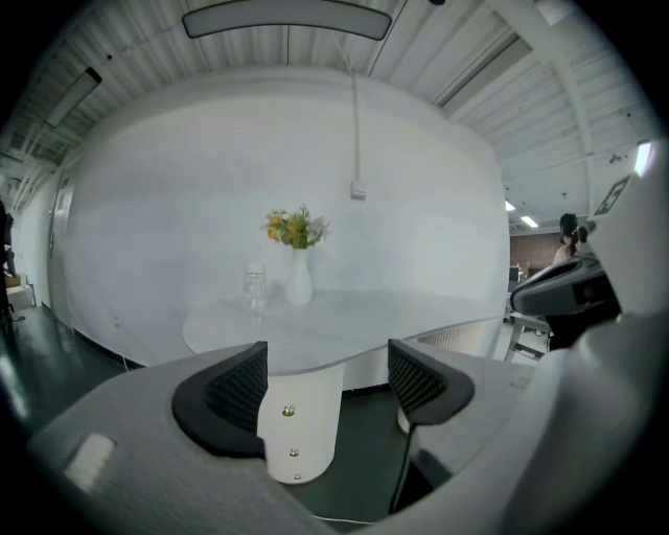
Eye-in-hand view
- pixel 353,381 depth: 0.927m
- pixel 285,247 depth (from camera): 0.827m
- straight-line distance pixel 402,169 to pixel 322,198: 0.632m
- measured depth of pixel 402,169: 0.954m
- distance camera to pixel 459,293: 1.078m
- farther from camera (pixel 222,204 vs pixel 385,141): pixel 385,141
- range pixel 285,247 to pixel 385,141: 1.018m
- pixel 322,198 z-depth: 0.857m
